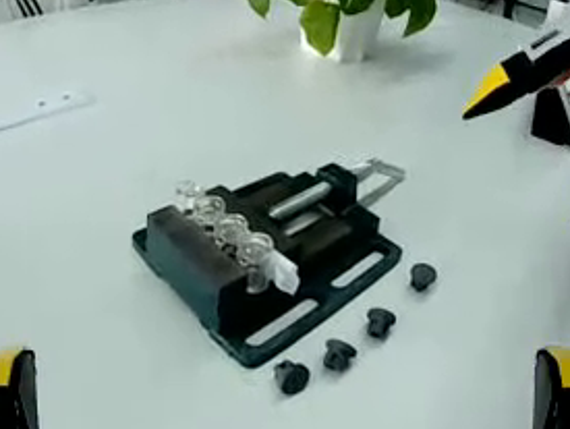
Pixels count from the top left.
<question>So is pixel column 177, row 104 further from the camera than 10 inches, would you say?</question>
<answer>Yes.</answer>
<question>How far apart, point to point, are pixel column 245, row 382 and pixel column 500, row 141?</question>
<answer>Estimated: 18.0 inches.</answer>
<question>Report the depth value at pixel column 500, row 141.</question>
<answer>20.4 inches.</answer>
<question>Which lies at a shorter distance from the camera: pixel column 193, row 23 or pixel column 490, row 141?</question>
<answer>Pixel column 490, row 141 is closer to the camera.</answer>
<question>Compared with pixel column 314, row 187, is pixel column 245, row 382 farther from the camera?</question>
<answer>No.</answer>
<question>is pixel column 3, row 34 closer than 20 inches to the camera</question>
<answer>No.</answer>
